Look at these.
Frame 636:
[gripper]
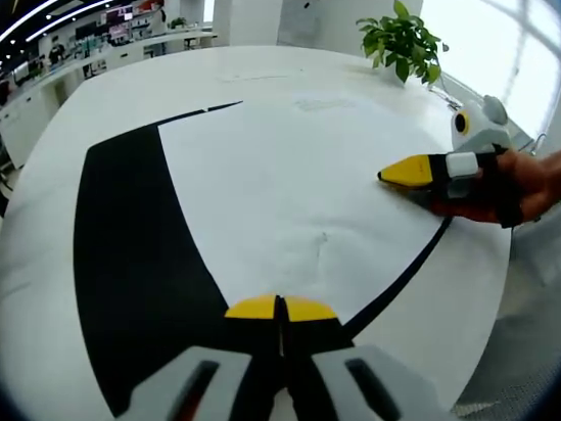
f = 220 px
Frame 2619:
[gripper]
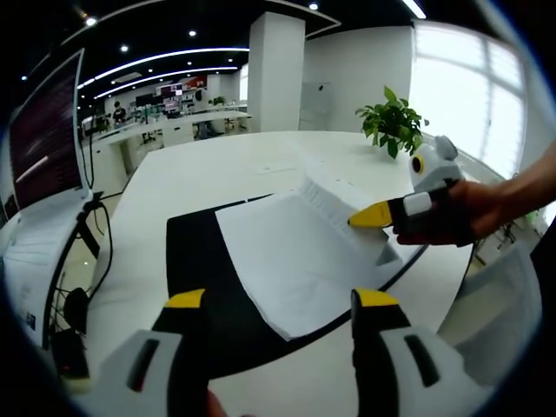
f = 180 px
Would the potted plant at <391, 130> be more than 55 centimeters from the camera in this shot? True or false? true
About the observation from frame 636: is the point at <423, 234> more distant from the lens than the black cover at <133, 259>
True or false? true
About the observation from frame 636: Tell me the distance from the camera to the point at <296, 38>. 254.8 centimeters from the camera.
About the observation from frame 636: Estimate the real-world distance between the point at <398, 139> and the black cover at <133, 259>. ~34.8 centimeters
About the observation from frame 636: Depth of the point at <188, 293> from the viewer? Somewhere near 12.0 centimeters.
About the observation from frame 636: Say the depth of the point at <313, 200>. Close to 17.7 centimeters.
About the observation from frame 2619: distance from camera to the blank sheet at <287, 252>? It's roughly 28.8 centimeters from the lens.
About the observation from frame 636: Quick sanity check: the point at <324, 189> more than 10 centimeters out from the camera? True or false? true
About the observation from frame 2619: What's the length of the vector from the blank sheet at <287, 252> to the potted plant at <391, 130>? Roughly 82.7 centimeters.
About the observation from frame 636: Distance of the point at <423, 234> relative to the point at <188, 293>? Approximately 19.3 centimeters.
